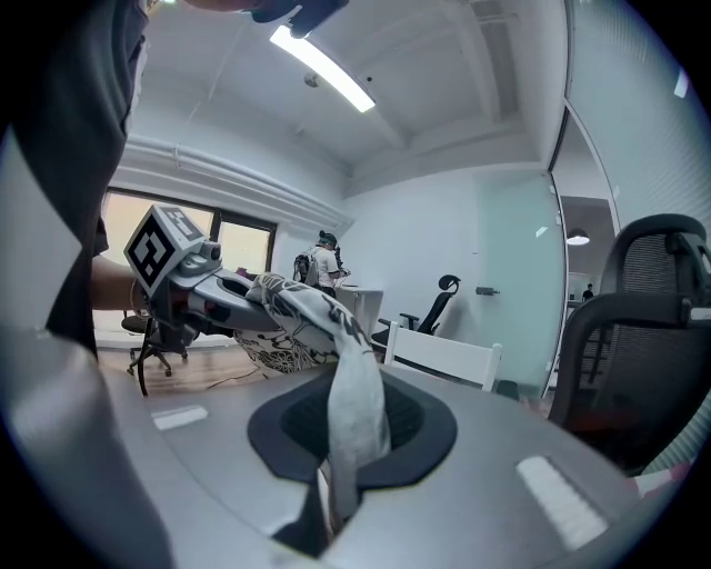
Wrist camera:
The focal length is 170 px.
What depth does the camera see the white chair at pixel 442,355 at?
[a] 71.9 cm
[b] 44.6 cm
[b] 44.6 cm
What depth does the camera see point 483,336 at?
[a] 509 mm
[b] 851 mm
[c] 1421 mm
[c] 1421 mm
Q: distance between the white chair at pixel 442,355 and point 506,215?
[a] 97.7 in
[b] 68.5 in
[b] 68.5 in
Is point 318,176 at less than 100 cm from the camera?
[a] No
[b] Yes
[a] No
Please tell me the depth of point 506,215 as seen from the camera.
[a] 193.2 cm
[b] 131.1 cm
[b] 131.1 cm
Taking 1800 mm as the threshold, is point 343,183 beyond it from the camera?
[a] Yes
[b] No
[a] Yes
